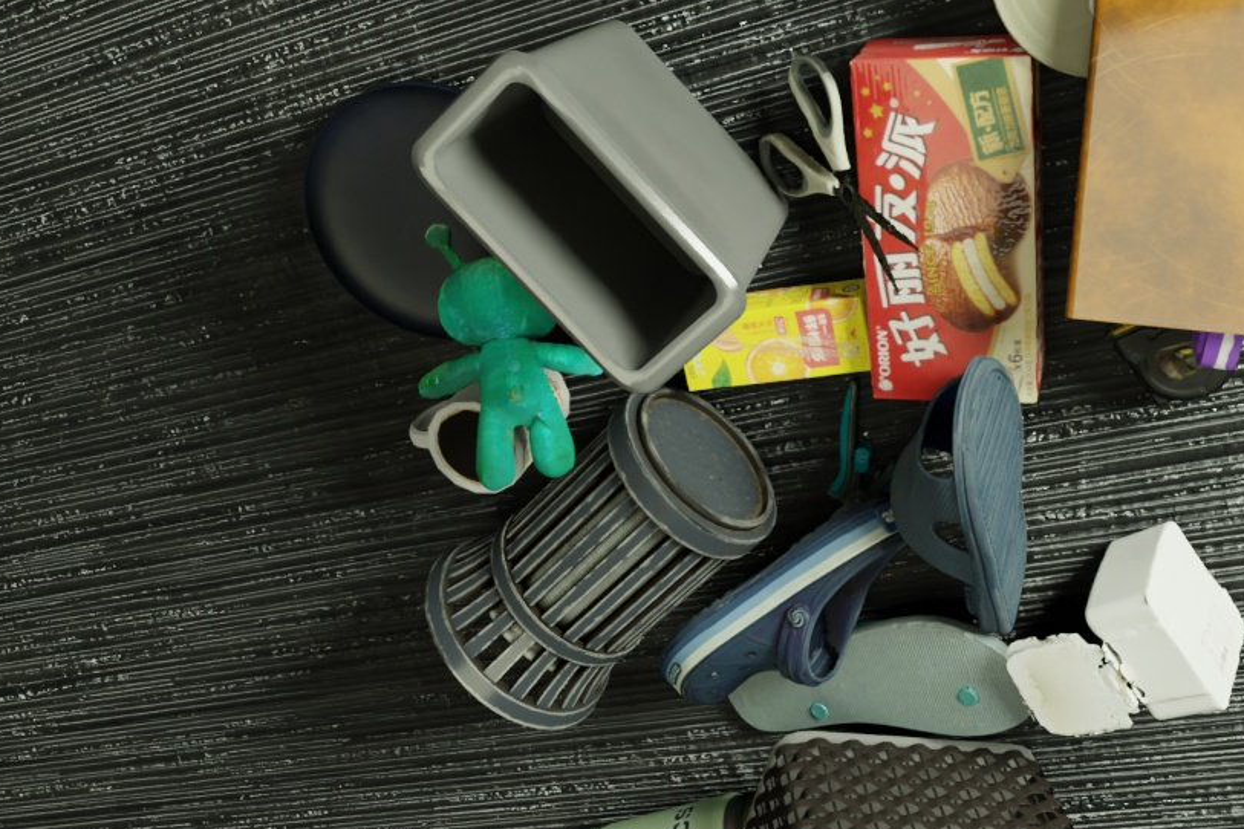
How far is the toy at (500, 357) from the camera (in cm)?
97.8
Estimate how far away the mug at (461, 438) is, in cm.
105.2
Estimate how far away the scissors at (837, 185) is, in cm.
90.0
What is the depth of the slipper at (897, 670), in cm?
108.6
